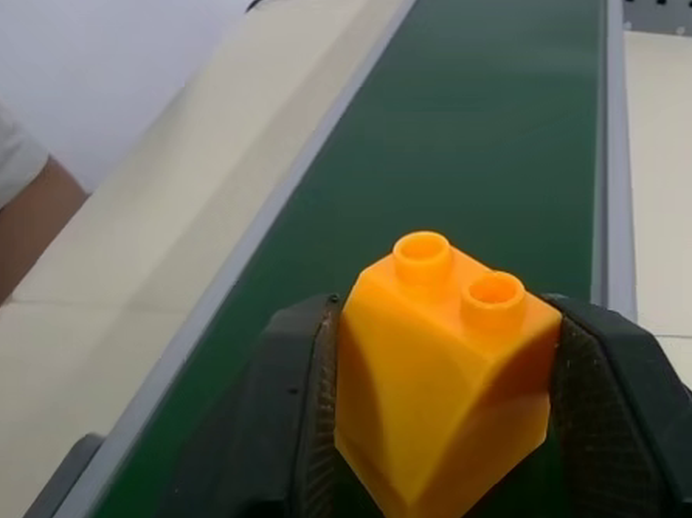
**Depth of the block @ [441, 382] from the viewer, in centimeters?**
The camera is 8.4 cm from the block @ [441, 382].

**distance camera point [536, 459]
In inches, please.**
It's roughly 3.8 in from the lens.

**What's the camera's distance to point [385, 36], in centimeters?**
That's 22.3 cm.

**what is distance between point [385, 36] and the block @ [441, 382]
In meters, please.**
Roughly 0.170 m in a straight line.

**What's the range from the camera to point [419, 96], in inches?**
Close to 7.2 in.

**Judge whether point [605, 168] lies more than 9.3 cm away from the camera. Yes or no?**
Yes.

